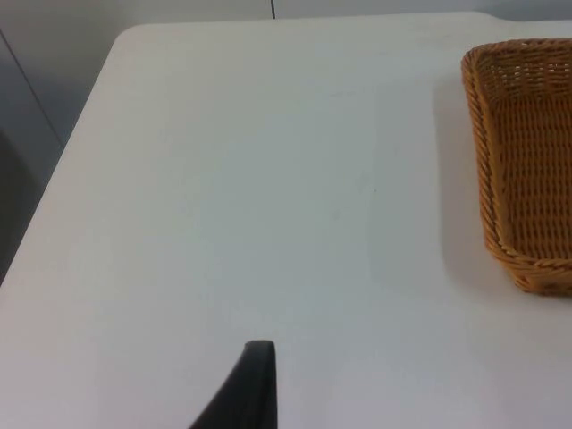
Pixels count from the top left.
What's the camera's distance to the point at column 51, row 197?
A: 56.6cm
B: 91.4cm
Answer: A
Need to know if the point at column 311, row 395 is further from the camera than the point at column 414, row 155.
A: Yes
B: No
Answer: B
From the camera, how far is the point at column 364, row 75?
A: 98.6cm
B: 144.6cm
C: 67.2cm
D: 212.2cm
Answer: C
